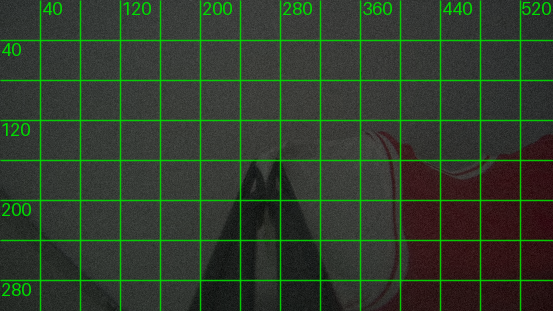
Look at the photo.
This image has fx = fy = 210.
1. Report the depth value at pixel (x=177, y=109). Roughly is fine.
0.32 m.
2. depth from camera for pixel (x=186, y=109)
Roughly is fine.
0.33 m.
